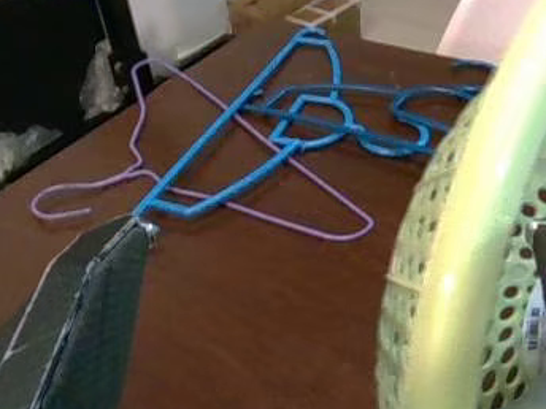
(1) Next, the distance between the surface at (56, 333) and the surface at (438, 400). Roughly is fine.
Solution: 6 centimetres.
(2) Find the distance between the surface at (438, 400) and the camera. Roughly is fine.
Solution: 10 centimetres.
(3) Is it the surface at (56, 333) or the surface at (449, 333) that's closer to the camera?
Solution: The surface at (56, 333).
